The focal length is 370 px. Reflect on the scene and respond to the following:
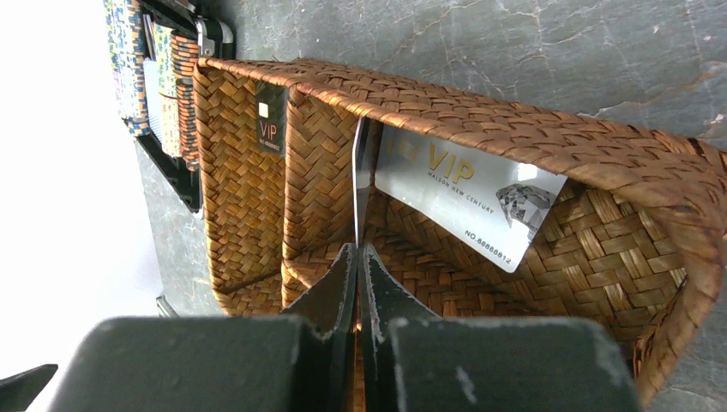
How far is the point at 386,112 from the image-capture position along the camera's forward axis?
0.413 ft

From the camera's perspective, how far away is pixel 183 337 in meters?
0.03

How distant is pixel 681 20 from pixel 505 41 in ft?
0.20

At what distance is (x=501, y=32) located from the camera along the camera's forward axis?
16.7cm

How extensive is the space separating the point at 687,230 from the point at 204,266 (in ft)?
1.89

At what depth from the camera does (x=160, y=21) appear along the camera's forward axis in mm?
347

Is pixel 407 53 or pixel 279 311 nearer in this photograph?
pixel 407 53

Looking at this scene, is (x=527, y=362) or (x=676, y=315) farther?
(x=676, y=315)

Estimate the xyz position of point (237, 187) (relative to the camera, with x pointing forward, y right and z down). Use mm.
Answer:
(284, -95, -15)

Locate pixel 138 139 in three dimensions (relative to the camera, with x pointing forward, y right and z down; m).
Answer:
(0.513, -0.312, -0.095)

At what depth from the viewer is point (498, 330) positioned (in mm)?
33

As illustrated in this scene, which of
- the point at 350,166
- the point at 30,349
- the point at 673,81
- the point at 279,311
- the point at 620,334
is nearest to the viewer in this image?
the point at 673,81

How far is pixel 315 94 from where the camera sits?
14.9 cm

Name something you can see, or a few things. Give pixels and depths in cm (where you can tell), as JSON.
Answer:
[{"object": "dark VIP card", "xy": [271, 129], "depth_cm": 24.2}, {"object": "thin credit card", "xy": [355, 184]}, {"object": "white VIP card", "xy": [467, 193], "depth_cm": 17.2}]

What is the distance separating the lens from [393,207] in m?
0.24

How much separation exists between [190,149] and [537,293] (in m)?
0.34

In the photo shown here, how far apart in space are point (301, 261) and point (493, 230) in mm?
100

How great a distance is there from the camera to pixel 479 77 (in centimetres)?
17.9
